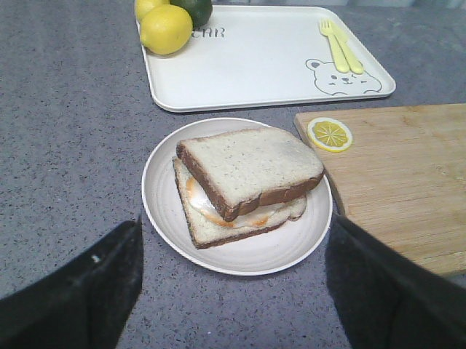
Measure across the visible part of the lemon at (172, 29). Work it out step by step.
True size ≈ 7.4 cm
Opposite edges: (140, 29), (191, 29)
Size in pixels = 191 - 140 = 51 px
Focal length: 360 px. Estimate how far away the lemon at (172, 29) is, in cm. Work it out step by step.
Depth = focal length * true size / size in pixels = 360 * 7.4 / 51 = 52.2 cm
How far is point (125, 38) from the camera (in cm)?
55.5
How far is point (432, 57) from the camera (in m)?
0.667
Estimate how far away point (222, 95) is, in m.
0.503
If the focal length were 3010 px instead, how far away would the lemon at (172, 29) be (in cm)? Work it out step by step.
Depth = focal length * true size / size in pixels = 3010 * 7.4 / 51 = 436.7 cm
